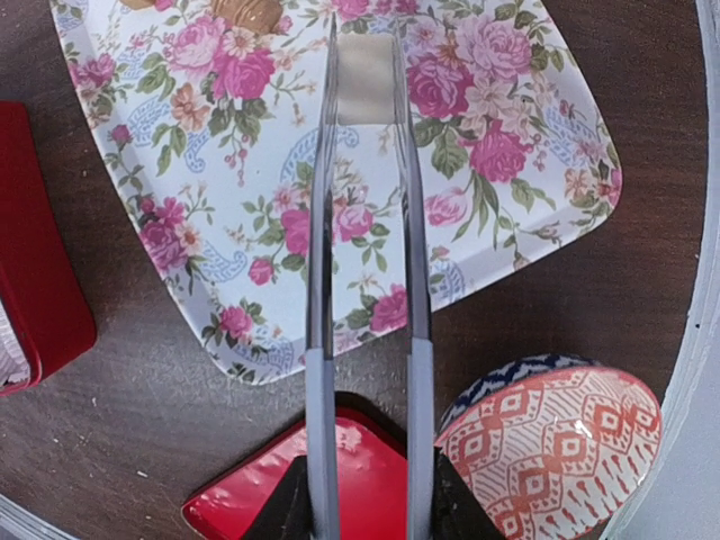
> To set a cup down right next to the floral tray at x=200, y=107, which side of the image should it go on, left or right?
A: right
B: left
B
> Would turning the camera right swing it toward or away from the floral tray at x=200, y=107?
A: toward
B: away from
B
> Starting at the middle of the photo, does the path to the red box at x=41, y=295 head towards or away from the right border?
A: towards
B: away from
B
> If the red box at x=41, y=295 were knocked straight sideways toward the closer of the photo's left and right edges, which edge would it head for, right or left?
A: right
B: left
B
